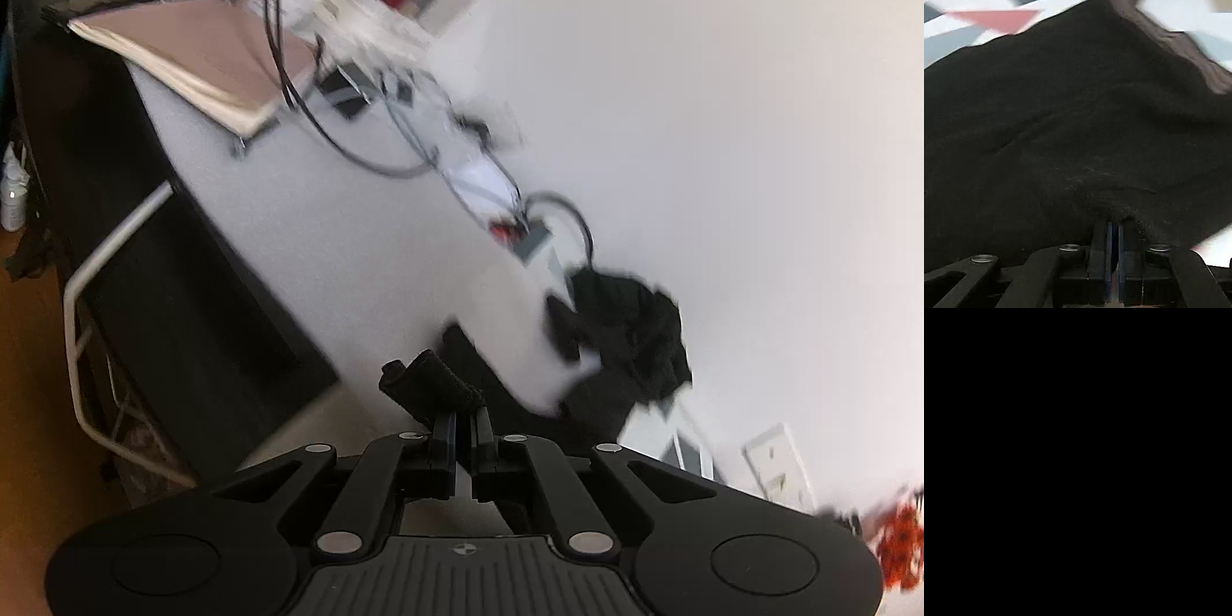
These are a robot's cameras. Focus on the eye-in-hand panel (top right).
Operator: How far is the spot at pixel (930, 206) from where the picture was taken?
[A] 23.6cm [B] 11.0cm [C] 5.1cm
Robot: [A] 23.6cm
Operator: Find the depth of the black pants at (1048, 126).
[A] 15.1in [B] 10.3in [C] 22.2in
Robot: [B] 10.3in
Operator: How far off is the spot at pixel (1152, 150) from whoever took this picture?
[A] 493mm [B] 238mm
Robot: [B] 238mm
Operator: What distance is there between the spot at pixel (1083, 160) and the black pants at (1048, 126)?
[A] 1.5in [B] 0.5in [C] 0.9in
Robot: [A] 1.5in
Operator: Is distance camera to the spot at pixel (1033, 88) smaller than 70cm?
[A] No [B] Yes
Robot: [B] Yes
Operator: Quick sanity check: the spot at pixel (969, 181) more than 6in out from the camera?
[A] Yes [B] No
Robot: [A] Yes
